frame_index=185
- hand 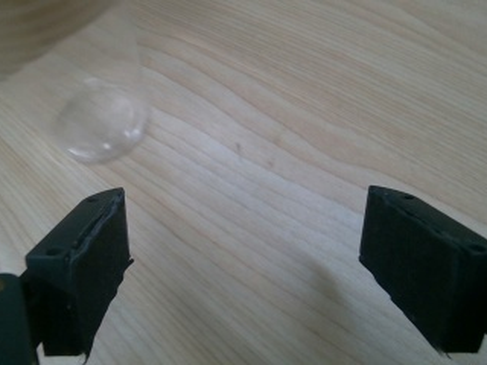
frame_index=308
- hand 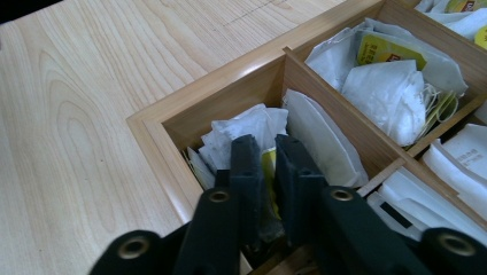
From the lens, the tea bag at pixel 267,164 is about 9.6 cm away.
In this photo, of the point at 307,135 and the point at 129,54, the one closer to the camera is the point at 307,135.
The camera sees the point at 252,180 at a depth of 7.1 cm.
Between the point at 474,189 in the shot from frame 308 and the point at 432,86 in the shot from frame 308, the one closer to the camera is the point at 474,189 in the shot from frame 308.
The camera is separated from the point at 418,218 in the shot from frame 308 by 8.0 cm.
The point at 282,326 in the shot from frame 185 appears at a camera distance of 11.1 cm.
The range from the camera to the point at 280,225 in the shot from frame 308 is 8.8 cm.
